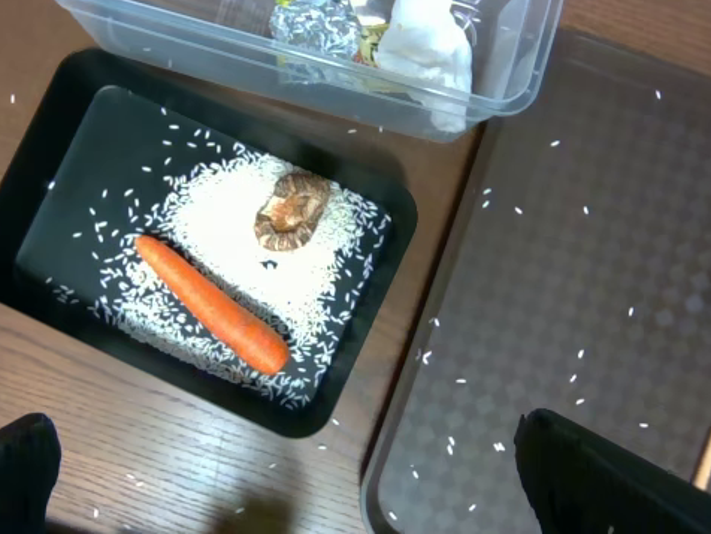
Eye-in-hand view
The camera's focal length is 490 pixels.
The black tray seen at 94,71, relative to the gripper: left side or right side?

left

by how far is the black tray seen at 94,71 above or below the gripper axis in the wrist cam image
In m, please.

0.044 m up

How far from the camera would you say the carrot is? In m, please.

0.338 m

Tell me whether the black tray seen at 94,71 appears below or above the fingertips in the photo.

above

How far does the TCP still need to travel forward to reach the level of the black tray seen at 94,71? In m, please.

0.318 m

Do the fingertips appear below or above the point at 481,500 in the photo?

above

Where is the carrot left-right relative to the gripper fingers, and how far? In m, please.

0.038 m left

